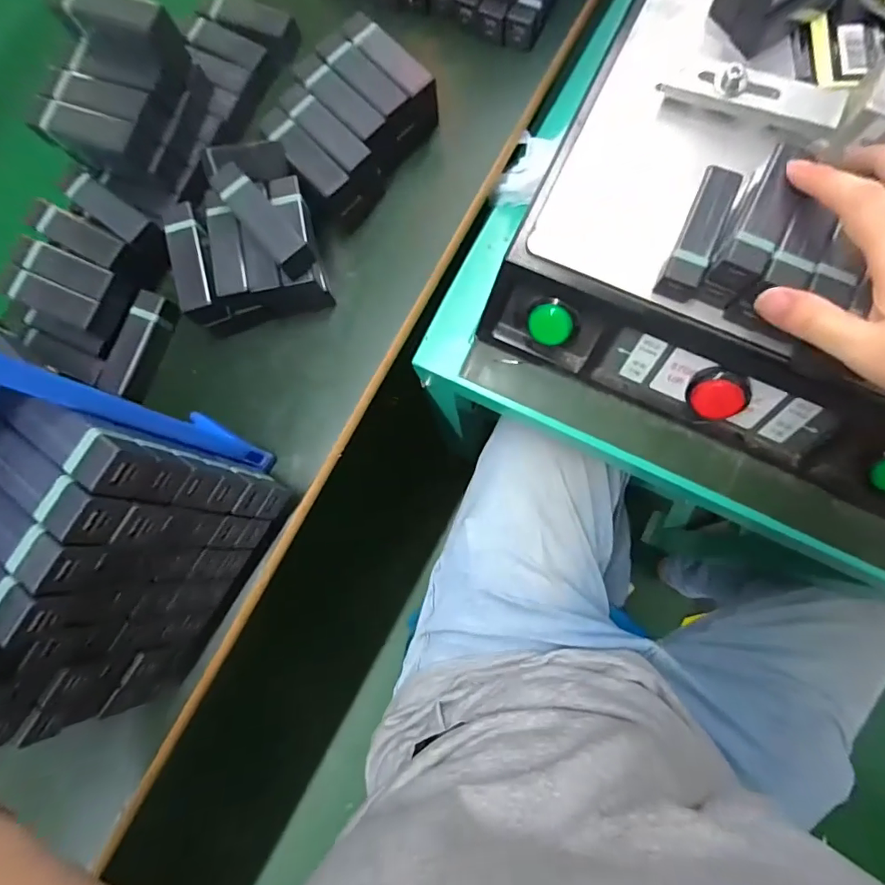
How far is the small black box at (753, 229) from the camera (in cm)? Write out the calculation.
Edge pixels: (796, 149), (724, 293)
True size ≈ 10.4 cm
Apparent size = √((796 - 724)² + (293 - 149)²) = 161 px
Focal length ≈ 480 px
Depth = focal length × true size / apparent size = 480 × 10.4 / 161 = 31.0 cm
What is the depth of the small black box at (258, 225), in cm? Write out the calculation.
Edge pixels: (216, 170), (308, 270)
True size ≈ 10.2 cm
Apparent size = √((308 - 216)² + (270 - 170)²) = 136 px
Depth = focal length × true size / apparent size = 480 × 10.2 / 136 = 36.0 cm
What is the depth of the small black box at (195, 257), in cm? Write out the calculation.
Edge pixels: (174, 206), (210, 326)
True size ≈ 10.1 cm
Apparent size = √((210 - 174)² + (326 - 206)²) = 125 px
Depth = focal length × true size / apparent size = 480 × 10.1 / 125 = 38.8 cm
